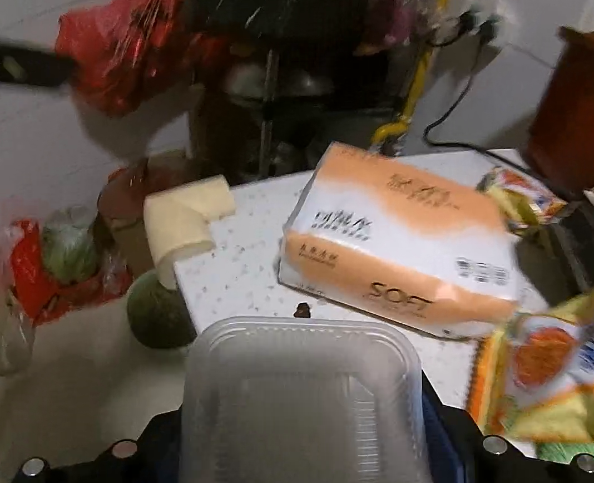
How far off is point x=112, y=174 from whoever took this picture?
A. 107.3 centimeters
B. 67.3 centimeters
A. 107.3 centimeters
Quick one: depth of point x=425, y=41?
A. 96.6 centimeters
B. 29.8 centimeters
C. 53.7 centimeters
C. 53.7 centimeters
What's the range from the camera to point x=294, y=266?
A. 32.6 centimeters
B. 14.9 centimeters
B. 14.9 centimeters
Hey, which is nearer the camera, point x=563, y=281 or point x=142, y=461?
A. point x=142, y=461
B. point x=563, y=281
A. point x=142, y=461
